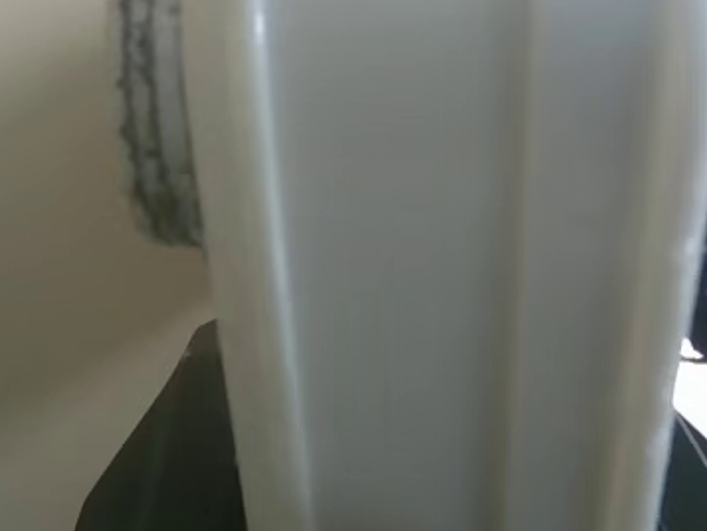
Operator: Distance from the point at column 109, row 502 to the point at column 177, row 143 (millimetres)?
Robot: 30 mm
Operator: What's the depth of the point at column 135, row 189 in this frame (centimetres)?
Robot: 6.3 cm
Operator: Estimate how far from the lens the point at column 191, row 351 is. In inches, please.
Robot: 3.0 in
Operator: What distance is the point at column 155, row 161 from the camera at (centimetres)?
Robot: 6.2 cm
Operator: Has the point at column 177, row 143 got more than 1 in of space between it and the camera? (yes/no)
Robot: yes
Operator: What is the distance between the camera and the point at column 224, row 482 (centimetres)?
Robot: 6.3 cm
